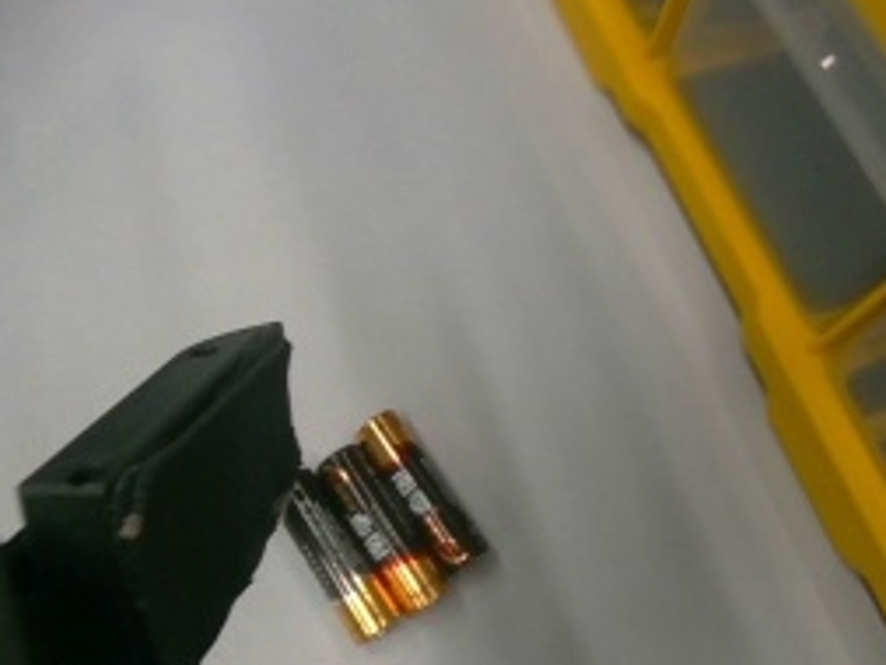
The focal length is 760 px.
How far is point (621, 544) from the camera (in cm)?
22.7
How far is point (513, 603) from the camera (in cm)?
21.5
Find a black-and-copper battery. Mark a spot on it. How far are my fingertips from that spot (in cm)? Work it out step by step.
Where the fingertips would meet: at (584, 369), depth ≈ 11.2 cm
Black-and-copper battery: at (393, 449), depth ≈ 21.5 cm
Forward = object depth - fingertip depth = 21.5 - 11.2 = 10.3 cm
Right of the fingertips ≈ -4.6 cm
Down from the fingertips ≈ 2.9 cm
Straight-line distance = √(forward² + right² + down²) = √(10.3² + (-4.6)² + 2.9²) = 11.6 cm
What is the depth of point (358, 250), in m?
0.256
